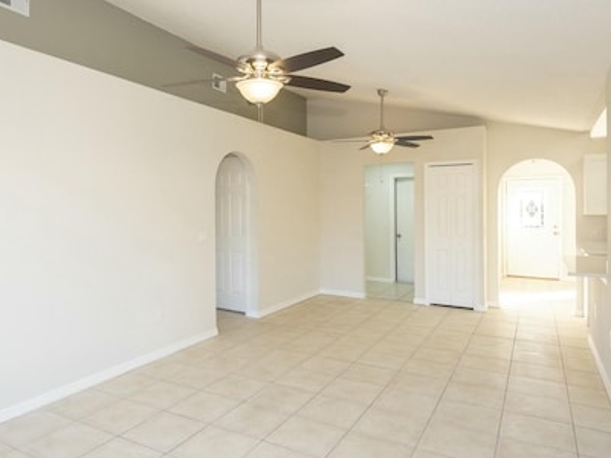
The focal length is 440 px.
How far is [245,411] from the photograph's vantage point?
3.38 metres

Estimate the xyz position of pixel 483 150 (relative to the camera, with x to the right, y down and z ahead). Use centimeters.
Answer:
(260, -120, 687)

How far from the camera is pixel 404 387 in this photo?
4.02 metres

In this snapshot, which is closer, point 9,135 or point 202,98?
point 9,135

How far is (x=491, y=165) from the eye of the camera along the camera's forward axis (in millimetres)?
7278

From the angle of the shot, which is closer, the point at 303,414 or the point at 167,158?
the point at 303,414

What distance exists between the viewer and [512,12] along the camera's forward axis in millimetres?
2940

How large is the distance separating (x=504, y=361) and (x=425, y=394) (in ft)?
4.61

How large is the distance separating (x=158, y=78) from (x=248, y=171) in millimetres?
1822

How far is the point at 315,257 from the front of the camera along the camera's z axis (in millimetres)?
7776

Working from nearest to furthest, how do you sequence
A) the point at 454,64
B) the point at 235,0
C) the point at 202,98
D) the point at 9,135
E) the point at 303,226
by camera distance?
the point at 9,135
the point at 235,0
the point at 454,64
the point at 202,98
the point at 303,226

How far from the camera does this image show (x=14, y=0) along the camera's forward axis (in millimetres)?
3191

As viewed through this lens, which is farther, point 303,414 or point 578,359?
point 578,359

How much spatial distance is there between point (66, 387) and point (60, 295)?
2.55 ft

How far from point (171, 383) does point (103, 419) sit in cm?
76

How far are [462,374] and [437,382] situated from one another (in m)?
0.36

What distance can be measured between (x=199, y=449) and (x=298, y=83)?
268 cm

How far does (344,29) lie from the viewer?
3.74 meters

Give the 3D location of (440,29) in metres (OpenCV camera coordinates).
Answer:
(1.00, -1.52, 3.40)

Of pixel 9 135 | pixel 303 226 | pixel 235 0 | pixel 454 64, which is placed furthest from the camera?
pixel 303 226

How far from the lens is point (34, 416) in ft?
10.2

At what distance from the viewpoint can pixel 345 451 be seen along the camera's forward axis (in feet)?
9.58

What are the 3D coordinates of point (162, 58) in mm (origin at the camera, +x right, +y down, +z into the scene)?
(-1620, -1920, 4646)
